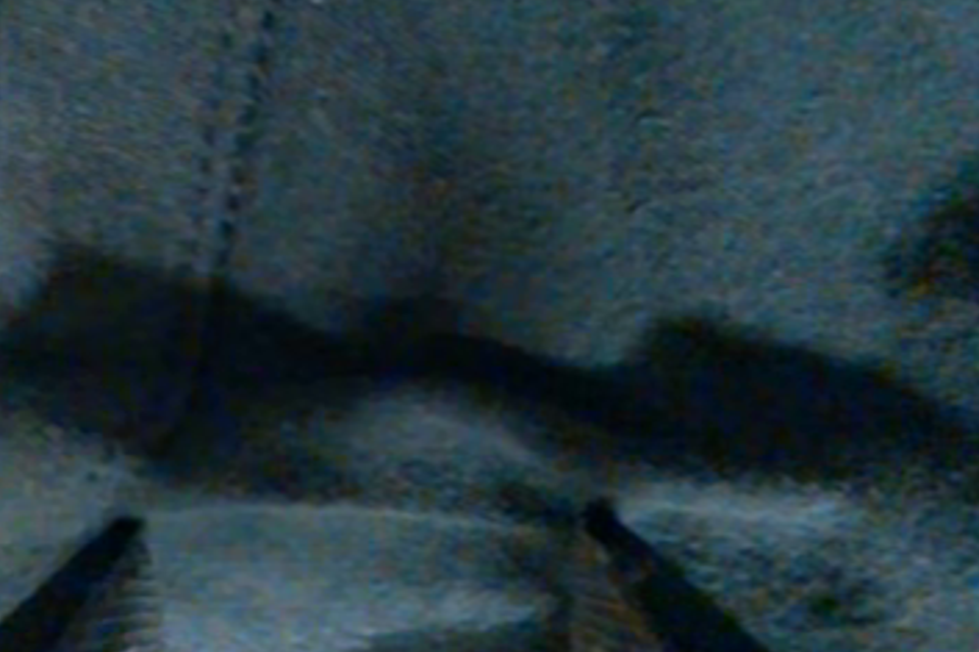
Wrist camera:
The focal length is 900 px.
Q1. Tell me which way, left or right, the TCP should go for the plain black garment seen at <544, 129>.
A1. Right, no doubt.

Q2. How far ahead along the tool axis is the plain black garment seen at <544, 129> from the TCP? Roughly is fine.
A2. Around 1 cm to go.

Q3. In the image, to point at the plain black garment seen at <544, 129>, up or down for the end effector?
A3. It has to go up to point at the plain black garment seen at <544, 129>.

